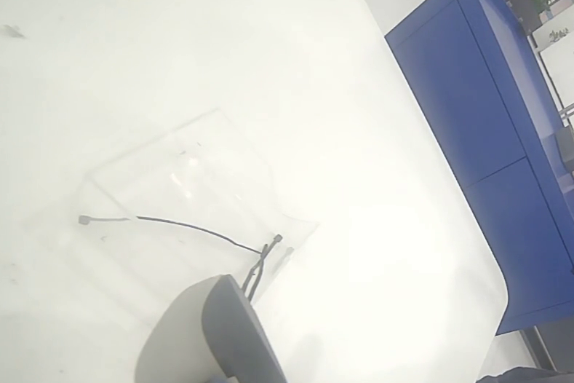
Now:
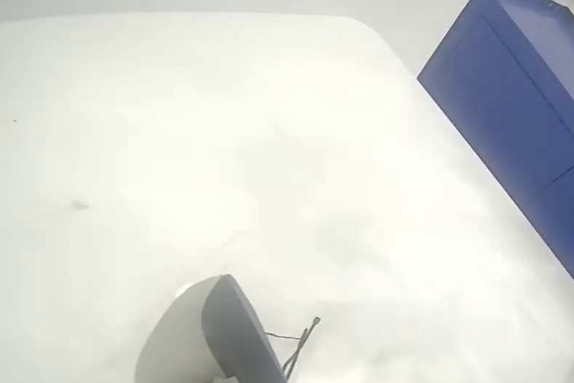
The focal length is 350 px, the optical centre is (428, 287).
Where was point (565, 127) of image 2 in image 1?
[513, 125]
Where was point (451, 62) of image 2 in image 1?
[419, 34]
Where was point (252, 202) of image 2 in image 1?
[215, 93]
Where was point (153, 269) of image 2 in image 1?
[91, 127]
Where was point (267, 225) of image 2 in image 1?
[230, 123]
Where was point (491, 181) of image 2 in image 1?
[441, 158]
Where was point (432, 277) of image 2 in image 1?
[388, 229]
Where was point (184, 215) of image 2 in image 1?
[136, 79]
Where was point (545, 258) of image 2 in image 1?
[479, 241]
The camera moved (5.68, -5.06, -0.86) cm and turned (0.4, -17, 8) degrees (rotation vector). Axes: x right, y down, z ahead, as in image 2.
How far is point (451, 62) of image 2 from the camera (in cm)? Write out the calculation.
Same point in image 1: (419, 34)
Lens distortion: too large to triangulate
Depth by eye ≈ 58.2 cm
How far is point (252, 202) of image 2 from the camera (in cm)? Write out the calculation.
Same point in image 1: (215, 93)
Lens distortion: too large to triangulate
Depth by eye ≈ 30.0 cm
